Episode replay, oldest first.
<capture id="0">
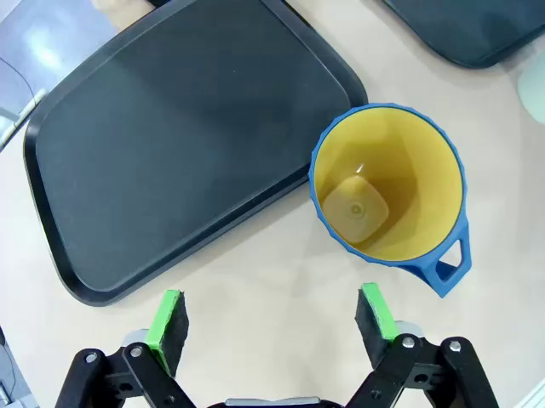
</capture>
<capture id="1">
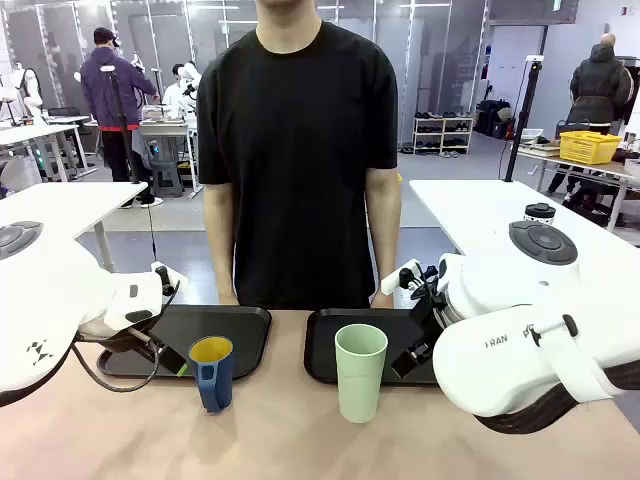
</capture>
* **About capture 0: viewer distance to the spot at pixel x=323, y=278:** 9.7 in.
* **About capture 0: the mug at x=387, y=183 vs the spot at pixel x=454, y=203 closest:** The spot at pixel x=454, y=203.
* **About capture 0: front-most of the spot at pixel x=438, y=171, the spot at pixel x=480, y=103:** The spot at pixel x=438, y=171.
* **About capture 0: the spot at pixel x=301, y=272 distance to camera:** 9.8 in.
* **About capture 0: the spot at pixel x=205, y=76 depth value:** 10.9 in.
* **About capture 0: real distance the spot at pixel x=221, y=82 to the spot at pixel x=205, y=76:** 0.8 in.
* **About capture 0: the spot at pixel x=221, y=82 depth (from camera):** 10.8 in.
